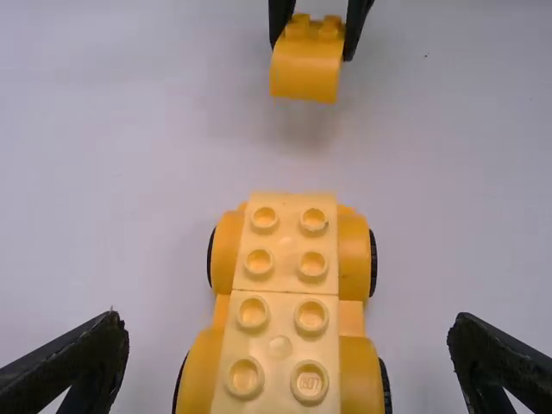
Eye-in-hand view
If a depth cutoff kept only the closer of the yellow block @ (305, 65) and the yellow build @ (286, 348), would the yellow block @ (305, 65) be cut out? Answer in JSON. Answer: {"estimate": "yes"}
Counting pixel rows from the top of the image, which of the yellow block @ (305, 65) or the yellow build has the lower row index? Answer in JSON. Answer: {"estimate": "the yellow block"}
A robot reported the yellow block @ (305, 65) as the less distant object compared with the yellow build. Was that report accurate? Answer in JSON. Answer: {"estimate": "no"}
